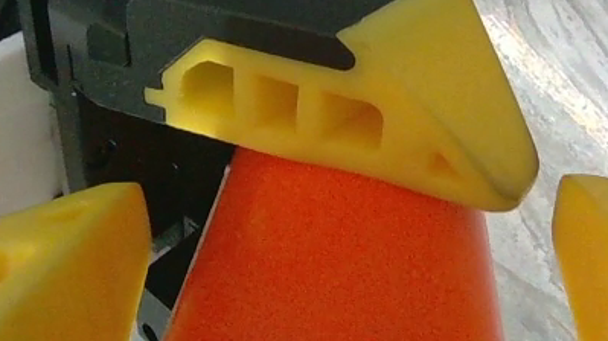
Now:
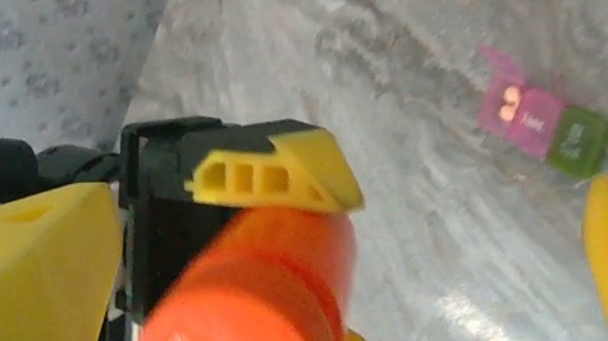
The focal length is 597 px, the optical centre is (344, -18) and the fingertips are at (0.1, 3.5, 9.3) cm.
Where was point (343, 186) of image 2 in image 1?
[500, 149]
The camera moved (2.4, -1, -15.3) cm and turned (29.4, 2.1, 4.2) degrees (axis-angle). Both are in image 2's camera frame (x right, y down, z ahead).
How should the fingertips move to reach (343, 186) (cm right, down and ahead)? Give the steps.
In image 1: (500, 149)
Lens distortion: small
Corrected for the turn = (500, 149) rotated by (-29.4, -2.1, -4.2) degrees = (556, 556)
Disparity in y = 556 - 186 = 370 px
Pixels from centre = 556 - (-18) = 574 px
Depth = (focal length * move down - pixels from centre * move ahead) / disparity = (597 * (-1) - 574 * (-15.3)) / 370 = (-597 - (-8782.2)) / 370 = 8185.2 / 370 = 22.1 cm
Right of the camera = (x - centre x) * depth / focal length = (343 - 344) * 22.1 / 597 = 0.0 cm
Down from the camera = (y - centre y) * depth / focal length = (186 - (-18)) * 22.1 / 597 = 7.6 cm
From the fingertips = (right, down, depth) - fingertips = (0.0, 7.6, 22.1) - (0.1, 3.5, 9.3) = (-0.1, 4.1, 12.8) cm
Would the fingertips close on that exact spot? no
